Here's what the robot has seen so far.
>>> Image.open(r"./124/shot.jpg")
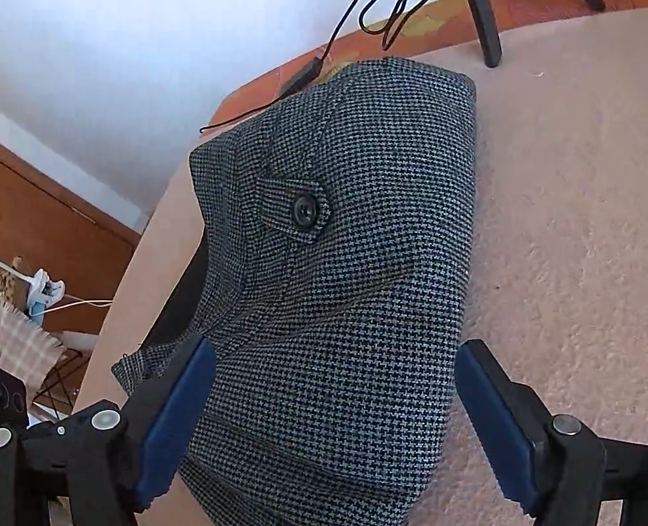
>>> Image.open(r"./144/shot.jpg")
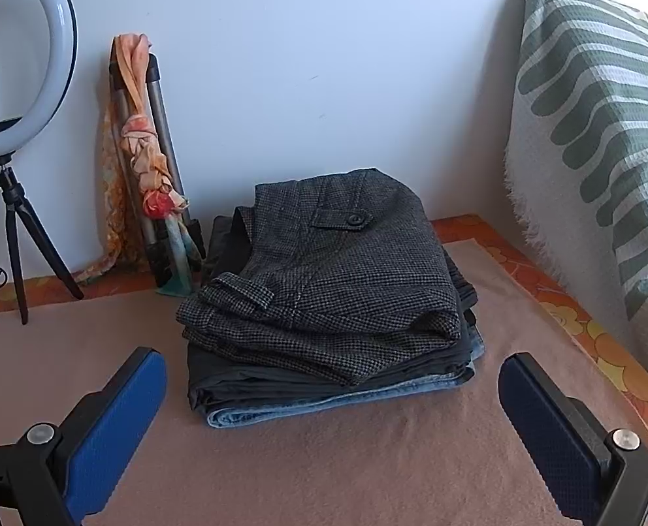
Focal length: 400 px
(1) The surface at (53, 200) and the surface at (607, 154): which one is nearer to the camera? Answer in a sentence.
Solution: Of the surface at (53, 200) and the surface at (607, 154), the camera is closer to the surface at (607, 154).
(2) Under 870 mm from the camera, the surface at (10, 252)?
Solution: yes
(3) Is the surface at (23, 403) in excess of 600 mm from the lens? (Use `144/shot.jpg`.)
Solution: no
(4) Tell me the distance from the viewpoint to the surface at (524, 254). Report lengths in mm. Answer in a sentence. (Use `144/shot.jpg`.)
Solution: As far as I can tell, the surface at (524, 254) is 538 mm from the camera.
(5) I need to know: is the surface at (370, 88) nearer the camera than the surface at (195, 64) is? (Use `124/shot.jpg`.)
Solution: yes
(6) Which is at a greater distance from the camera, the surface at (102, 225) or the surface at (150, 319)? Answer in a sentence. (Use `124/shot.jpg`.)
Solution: Out of the surface at (102, 225) and the surface at (150, 319), the one further from the camera is the surface at (102, 225).
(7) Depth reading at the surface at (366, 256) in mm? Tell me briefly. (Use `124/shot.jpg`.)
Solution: The surface at (366, 256) sits 163 mm from the camera.
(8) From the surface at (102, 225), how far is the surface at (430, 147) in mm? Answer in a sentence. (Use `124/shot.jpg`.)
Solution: Between the surface at (102, 225) and the surface at (430, 147), the distance is 1652 mm.
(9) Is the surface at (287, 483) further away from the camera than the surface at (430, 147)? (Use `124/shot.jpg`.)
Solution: no
